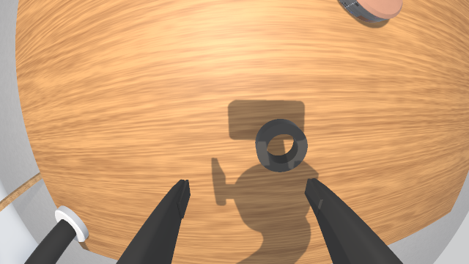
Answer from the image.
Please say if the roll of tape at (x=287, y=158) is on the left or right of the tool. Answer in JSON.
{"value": "right"}
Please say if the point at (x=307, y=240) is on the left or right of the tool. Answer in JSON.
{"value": "right"}
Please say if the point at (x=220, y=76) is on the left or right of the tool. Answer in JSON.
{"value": "left"}
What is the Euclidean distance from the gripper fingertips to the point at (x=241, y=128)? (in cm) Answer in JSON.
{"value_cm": 9.1}
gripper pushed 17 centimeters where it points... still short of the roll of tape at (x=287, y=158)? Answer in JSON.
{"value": false}
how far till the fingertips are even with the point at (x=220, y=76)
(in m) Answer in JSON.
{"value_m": 0.091}
